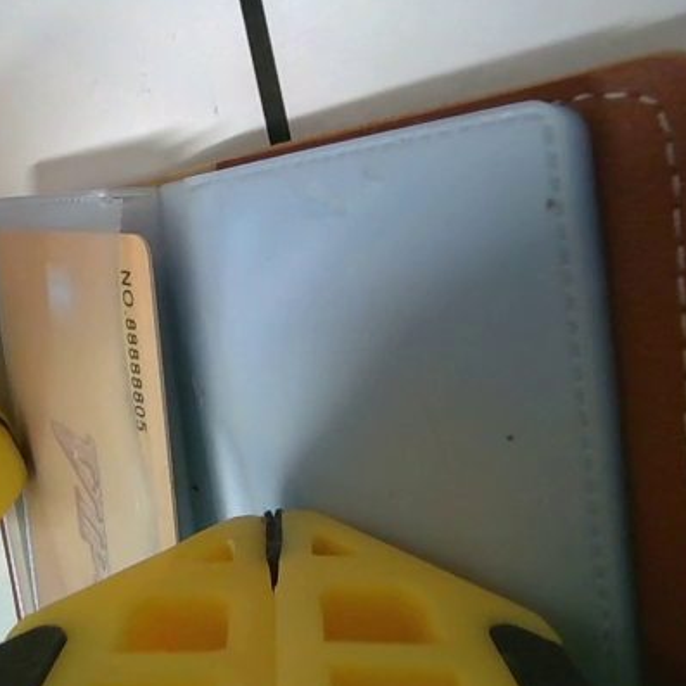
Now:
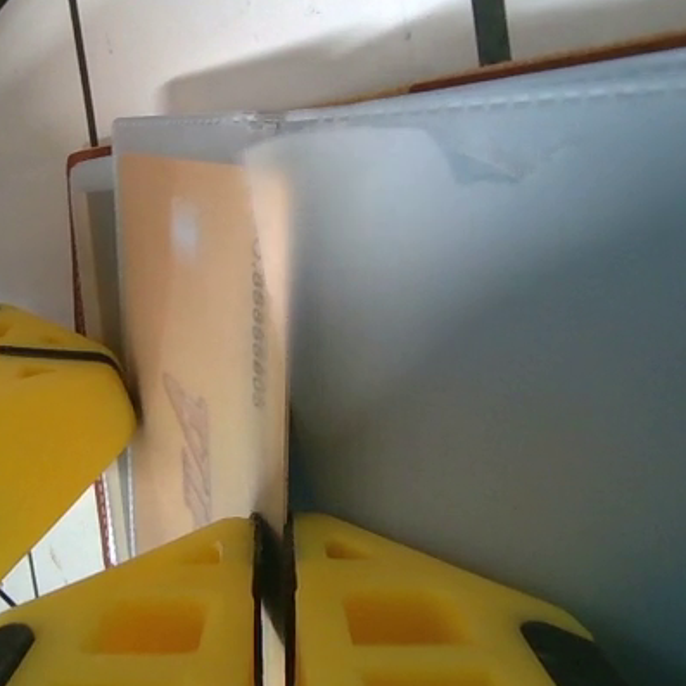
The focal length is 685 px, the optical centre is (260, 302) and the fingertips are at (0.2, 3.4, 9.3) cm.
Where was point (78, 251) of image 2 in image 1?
out of view
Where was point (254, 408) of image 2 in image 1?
[138, 433]
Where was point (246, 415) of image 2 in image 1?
[131, 441]
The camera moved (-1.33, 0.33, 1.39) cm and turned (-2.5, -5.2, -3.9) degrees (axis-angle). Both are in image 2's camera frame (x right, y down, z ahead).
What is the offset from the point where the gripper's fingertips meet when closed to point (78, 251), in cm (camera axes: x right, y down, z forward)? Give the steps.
Match in image 1: out of view, so can't triangulate
Depth: about 15.3 cm
Right of the camera = (x - centre x) * depth / focal length = (78 - 260) * 15.3 / 685 = -4.1 cm
Down from the camera = (y - centre y) * depth / focal length = (251 - 302) * 15.3 / 685 = -1.1 cm
Offset = (right, down, depth) - fingertips = (-4.1, -1.1, 15.3) - (0.2, 3.4, 9.3) = (-4.3, -4.5, 6.0) cm
Between the fingers? no
